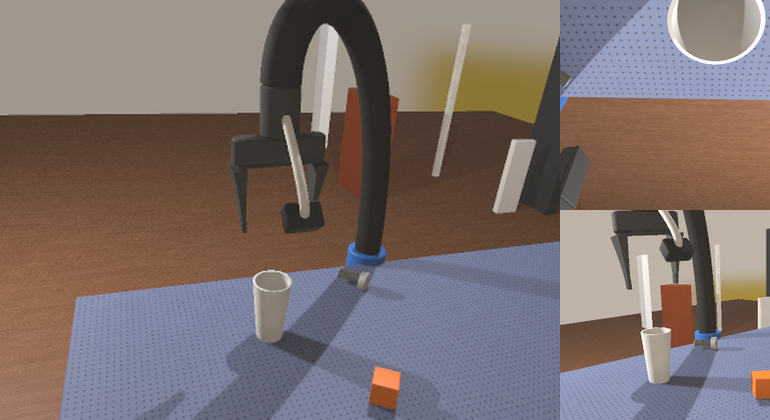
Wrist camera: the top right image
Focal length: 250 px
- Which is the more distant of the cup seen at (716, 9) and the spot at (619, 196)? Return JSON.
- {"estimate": "spot at (619, 196)"}
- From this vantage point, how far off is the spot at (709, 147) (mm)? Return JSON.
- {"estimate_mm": 1623}
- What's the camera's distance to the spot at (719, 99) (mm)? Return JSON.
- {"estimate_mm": 1283}
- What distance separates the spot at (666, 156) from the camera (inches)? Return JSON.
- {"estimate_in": 69.2}
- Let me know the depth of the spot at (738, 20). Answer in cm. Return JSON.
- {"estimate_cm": 20.4}
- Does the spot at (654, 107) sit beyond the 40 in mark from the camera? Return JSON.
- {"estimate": true}
